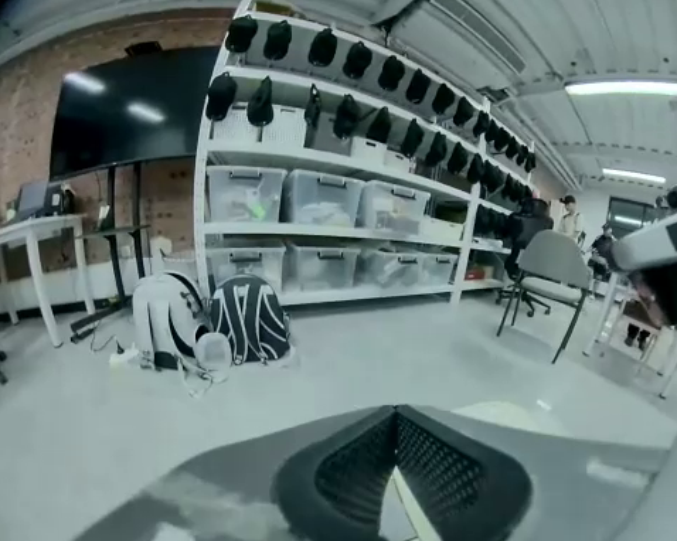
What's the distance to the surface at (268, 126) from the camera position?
3.3 ft

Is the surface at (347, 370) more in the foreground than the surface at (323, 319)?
yes

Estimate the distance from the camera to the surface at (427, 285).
5.4 ft

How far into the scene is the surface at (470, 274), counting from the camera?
6.4 ft

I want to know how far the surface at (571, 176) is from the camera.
8.0 ft

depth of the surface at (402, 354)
3.3 ft

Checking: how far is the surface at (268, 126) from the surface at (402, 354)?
4.5 ft

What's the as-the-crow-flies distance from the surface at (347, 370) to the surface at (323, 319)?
1.7 ft

